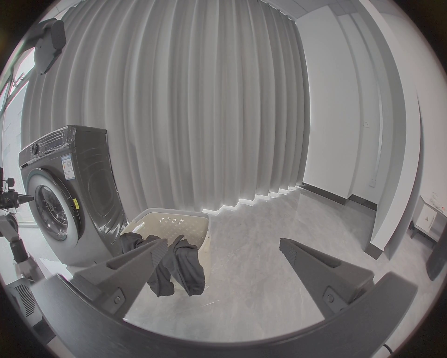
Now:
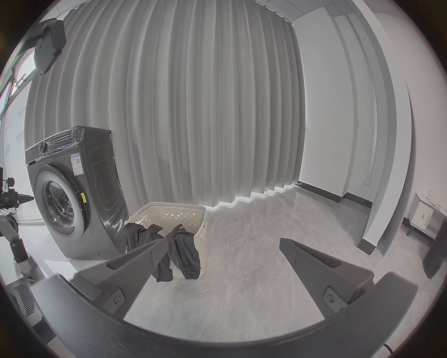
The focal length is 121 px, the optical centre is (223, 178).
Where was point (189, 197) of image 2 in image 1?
[190, 200]
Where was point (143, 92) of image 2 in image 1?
[142, 89]
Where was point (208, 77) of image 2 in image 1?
[211, 73]
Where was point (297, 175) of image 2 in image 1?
[301, 176]
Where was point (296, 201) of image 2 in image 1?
[301, 204]
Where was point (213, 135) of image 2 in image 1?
[215, 134]
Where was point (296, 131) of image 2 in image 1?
[300, 131]
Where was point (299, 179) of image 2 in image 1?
[303, 180]
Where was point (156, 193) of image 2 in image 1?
[155, 196]
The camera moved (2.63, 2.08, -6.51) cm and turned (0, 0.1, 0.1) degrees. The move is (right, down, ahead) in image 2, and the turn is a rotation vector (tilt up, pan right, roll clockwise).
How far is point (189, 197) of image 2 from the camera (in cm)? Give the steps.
Same point in image 1: (190, 200)
Lens distortion: small
With the camera's turn undone = (190, 200) rotated by (0, -0.1, -0.1) degrees = (190, 200)
Disparity in y = 200 - 197 = 3 px, too small to triangulate
Depth ≈ 112.4 cm
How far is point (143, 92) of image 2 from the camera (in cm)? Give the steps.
Same point in image 1: (142, 89)
Lens distortion: too large to triangulate
Depth ≈ 70.9 cm
